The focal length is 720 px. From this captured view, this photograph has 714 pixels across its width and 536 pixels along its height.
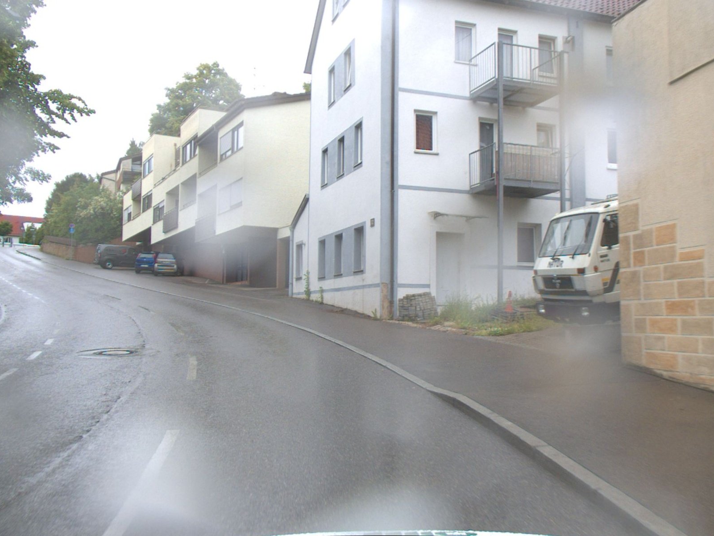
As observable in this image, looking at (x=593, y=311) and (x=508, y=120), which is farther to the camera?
(x=508, y=120)

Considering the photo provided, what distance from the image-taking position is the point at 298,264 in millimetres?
27880

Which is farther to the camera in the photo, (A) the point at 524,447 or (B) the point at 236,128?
(B) the point at 236,128

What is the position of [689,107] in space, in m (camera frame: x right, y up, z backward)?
(4.01, 1.85, -8.55)

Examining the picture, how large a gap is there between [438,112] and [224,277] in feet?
84.2

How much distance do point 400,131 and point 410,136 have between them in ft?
1.02

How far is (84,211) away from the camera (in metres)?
69.1

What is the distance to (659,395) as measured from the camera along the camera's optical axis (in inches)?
334

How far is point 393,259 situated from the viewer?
755 inches

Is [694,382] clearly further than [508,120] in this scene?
No

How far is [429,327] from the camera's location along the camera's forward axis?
16.9m

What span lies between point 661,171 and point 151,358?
8373 mm

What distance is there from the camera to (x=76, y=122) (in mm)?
15926

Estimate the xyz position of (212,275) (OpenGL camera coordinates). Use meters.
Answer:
(-9.13, -0.44, -45.79)

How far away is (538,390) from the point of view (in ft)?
28.7

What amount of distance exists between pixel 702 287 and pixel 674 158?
162cm

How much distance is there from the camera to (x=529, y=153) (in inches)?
748

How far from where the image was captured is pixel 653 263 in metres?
9.19

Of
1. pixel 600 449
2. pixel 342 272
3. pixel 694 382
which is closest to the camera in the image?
pixel 600 449

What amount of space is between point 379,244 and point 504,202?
3.97m

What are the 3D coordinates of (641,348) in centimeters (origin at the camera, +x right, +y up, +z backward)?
(376, -101, -939)

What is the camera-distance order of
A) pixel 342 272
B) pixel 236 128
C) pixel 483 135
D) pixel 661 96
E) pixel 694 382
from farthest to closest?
pixel 236 128 > pixel 342 272 > pixel 483 135 > pixel 661 96 > pixel 694 382

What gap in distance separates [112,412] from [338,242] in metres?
15.7
